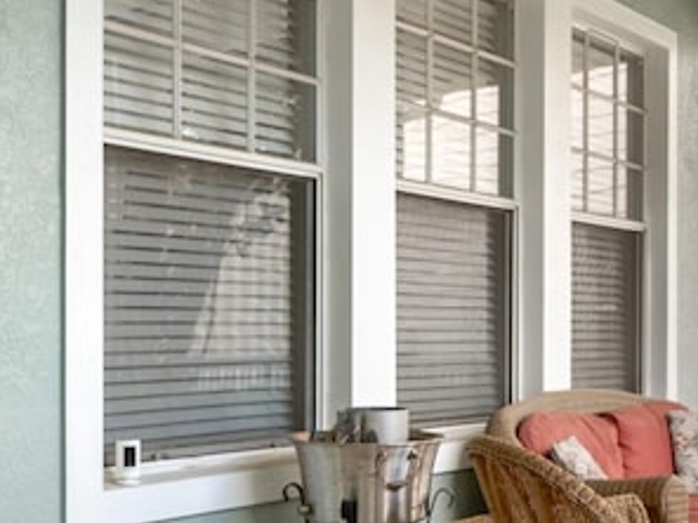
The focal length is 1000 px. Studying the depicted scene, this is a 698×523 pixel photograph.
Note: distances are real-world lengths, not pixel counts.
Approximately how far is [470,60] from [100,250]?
80.3 inches

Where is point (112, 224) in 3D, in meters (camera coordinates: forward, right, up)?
(3.00, -0.67, 0.10)

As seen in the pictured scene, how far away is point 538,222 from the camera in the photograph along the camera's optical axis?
4356mm

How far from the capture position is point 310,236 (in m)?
3.52

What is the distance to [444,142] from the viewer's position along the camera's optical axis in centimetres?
409

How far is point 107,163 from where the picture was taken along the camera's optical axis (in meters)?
3.02

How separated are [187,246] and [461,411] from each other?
1.52m

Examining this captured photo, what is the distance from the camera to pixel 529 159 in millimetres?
4393

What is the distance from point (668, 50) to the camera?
206 inches

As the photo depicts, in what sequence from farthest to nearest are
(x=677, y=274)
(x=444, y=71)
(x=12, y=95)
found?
(x=677, y=274)
(x=444, y=71)
(x=12, y=95)

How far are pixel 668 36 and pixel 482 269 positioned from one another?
74.3 inches

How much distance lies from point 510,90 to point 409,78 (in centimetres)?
68

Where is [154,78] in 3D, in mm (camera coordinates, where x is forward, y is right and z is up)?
(3129, -567, 538)

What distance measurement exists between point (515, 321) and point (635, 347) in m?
1.20

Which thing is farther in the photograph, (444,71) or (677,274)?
(677,274)

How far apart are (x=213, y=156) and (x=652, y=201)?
9.38 ft

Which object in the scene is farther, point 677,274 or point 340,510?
point 677,274

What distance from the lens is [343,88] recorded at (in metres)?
3.53

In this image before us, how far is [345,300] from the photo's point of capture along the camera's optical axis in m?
3.46

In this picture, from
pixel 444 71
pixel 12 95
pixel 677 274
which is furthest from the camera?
pixel 677 274

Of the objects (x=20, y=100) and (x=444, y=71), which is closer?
(x=20, y=100)

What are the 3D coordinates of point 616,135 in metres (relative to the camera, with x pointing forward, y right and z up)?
(5.13, 1.40, 0.66)

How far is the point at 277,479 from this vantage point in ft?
10.4
